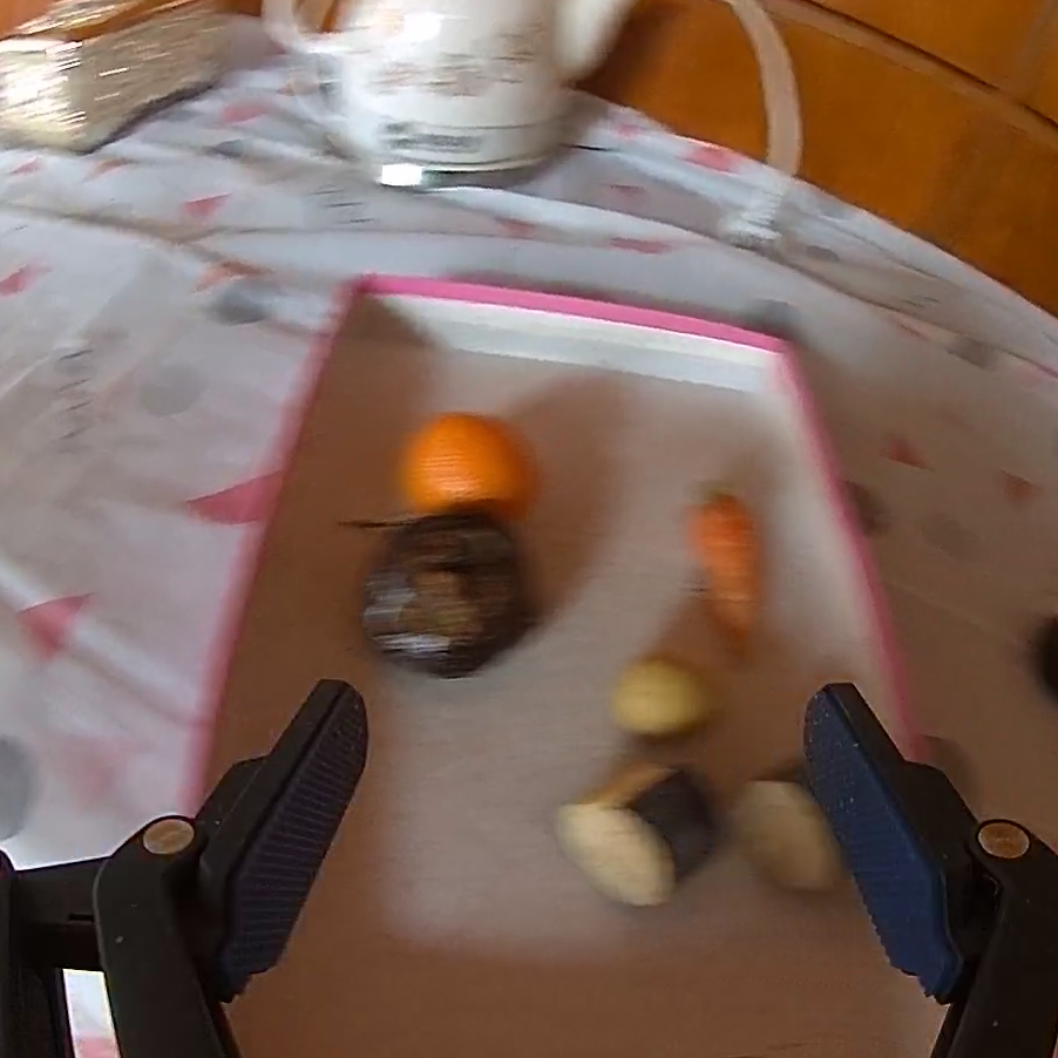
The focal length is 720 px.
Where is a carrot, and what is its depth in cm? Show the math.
Pixel: (721, 528)
Endpoints: (712, 491), (750, 636)
Size in the image = √((750 - 712)² + (636 - 491)²) = 150 px
Actual size ≈ 5.0 cm
Distance from the camera = focal length · actual size / size in the image = 720 · 5.0 / 150 = 24.0 cm
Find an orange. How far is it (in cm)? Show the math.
Pixel: (461, 459)
Endpoints: (402, 461), (533, 466)
Size in the image = √((533 - 402)² + (466 - 461)²) = 131 px
Actual size ≈ 4.0 cm
Distance from the camera = focal length · actual size / size in the image = 720 · 4.0 / 131 = 22.0 cm
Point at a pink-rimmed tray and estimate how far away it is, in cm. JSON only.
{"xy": [461, 1025], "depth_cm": 13.4}
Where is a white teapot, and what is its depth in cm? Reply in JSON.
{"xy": [455, 52], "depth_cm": 33.8}
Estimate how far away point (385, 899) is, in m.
0.151
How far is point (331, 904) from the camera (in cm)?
14.6
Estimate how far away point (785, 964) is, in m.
0.157
